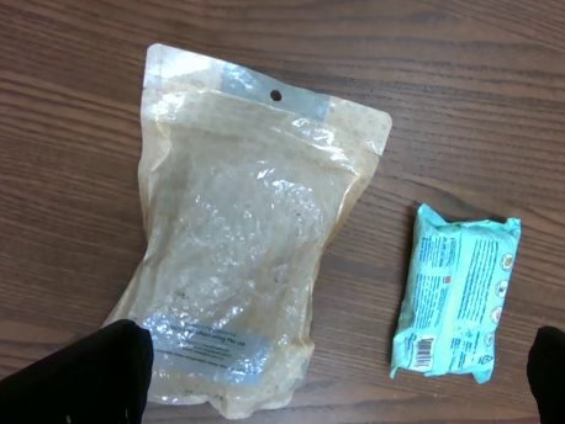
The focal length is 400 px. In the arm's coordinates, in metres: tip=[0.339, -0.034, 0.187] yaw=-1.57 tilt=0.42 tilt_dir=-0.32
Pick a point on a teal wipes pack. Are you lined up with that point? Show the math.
Teal wipes pack: pixel (464, 250)
Where the gripper would land: (297, 242)
Offset right in the image: about 0.114 m
Offset up in the image: about -0.007 m
Image right, in the arm's axes = (cos(yaw), sin(yaw)) = (cos(-1.57), sin(-1.57)) = (0.001, -1.000)
Image up, in the arm's axes = (-sin(yaw), cos(yaw)) = (1.000, 0.001)
Move = offset right * image right + offset up * image up = 0.114 * (0.001, -1.000) + (-0.007) * (1.000, 0.001) = (-0.007, -0.114) m
Target = tip + move = (0.339, -0.034) + (-0.007, -0.114) = (0.332, -0.148) m
Length of the move = sqrt((-0.007)^2 + (-0.114)^2) = 0.114 m
Lined up (within 0.02 m)? 0.114 >= 0.02, so no
